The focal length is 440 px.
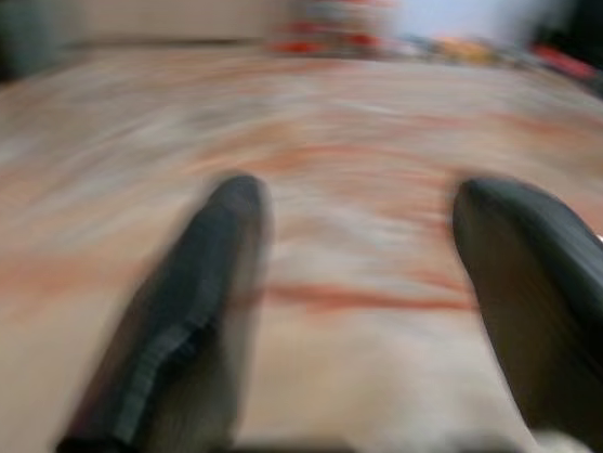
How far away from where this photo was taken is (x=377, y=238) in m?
0.27

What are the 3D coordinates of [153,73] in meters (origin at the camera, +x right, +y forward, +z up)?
(-0.302, 0.890, 0.313)

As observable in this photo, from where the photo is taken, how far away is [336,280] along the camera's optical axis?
0.23 metres

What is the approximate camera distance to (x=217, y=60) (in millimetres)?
886

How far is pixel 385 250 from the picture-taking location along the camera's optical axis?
10.10 inches

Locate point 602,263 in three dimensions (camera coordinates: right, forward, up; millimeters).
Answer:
(42, 61, -5)

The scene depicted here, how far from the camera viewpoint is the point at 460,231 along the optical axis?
0.312 ft

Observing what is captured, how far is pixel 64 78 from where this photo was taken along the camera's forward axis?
88.8 cm

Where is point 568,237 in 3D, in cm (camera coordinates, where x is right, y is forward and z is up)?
(4.0, 6.4, -0.2)

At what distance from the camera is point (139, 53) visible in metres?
0.88

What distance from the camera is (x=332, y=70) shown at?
0.89 metres

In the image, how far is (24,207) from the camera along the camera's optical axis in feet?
1.05
